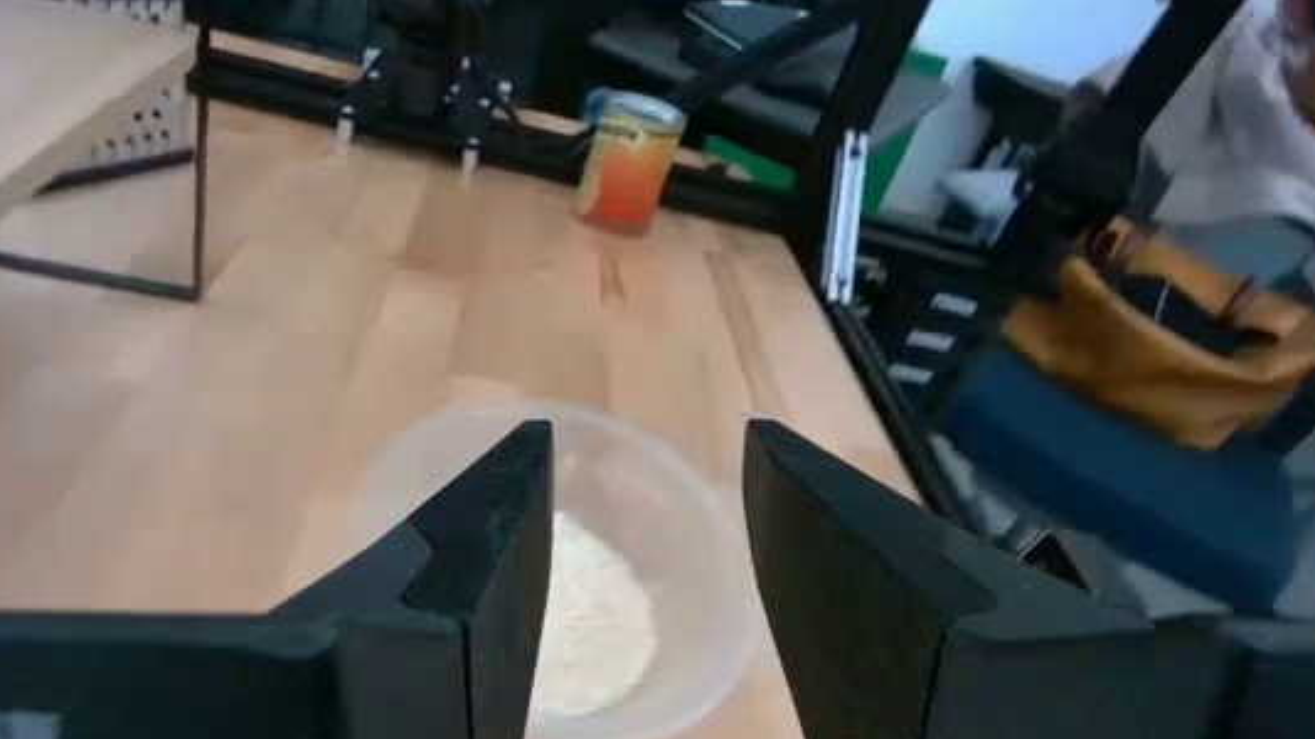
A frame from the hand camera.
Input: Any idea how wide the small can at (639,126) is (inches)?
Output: Best guess: 2.4in.
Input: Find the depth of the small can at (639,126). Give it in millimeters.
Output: It's 602mm away.
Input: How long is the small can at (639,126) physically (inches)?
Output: Approximately 4.2in.
